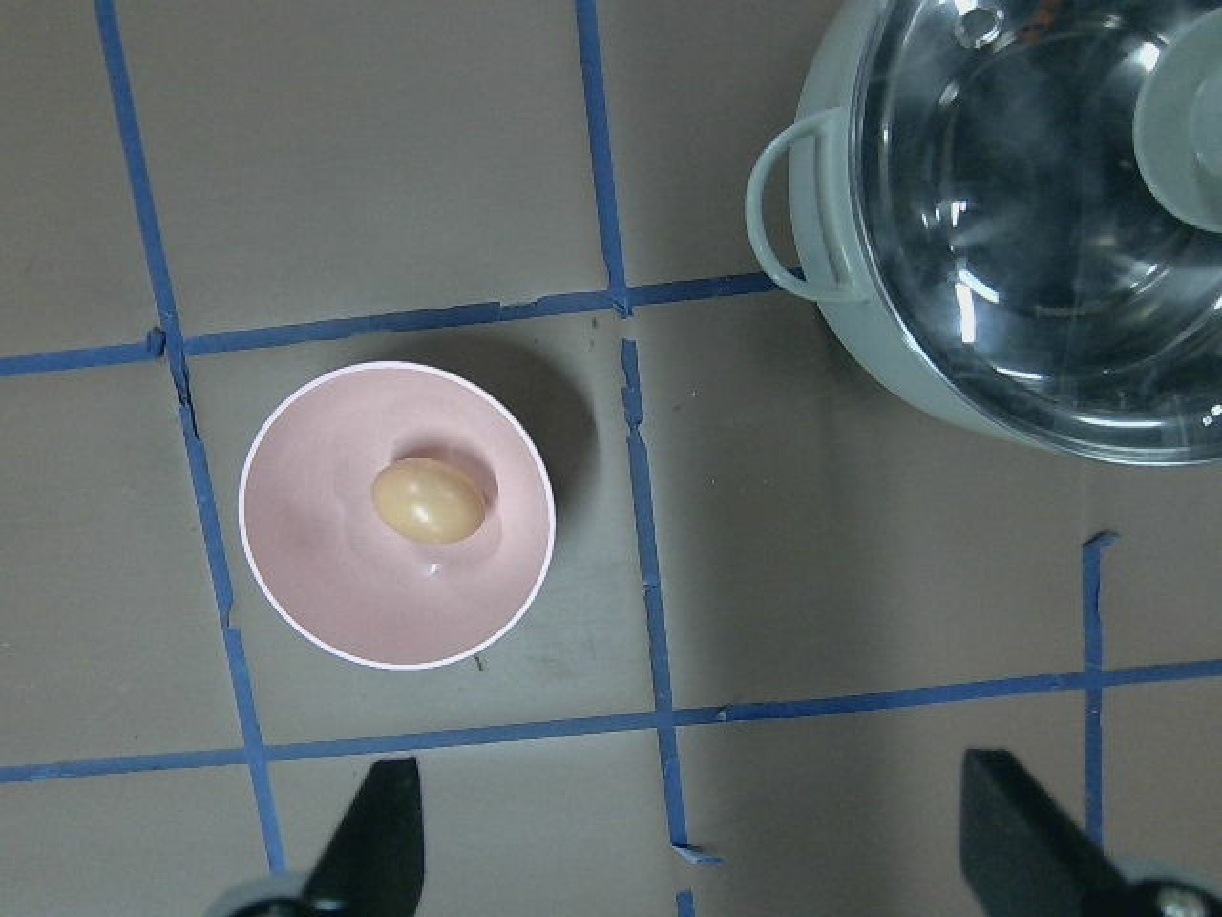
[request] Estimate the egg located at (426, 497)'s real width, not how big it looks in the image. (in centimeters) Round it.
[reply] I'd estimate 6cm.
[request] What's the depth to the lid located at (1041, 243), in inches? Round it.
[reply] I'd say 13in.
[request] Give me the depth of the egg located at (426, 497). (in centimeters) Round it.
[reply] The depth is 45cm.
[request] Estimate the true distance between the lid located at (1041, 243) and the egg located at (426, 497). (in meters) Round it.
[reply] ~0.30m
